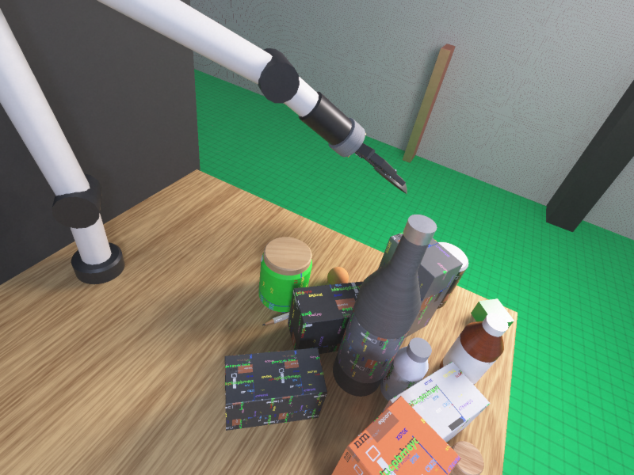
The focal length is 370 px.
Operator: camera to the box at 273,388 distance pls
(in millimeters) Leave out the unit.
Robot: 459
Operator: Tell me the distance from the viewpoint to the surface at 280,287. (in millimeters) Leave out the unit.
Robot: 592
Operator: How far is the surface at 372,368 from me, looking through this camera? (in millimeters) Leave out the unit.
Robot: 496
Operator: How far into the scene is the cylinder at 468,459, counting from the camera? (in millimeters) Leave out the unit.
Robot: 480
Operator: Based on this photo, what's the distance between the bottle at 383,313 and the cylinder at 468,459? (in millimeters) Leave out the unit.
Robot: 239
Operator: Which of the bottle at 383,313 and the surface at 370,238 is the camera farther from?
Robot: surface at 370,238
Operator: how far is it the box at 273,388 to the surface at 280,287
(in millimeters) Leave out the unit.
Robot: 171
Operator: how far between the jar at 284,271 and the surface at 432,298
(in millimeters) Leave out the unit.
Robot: 237
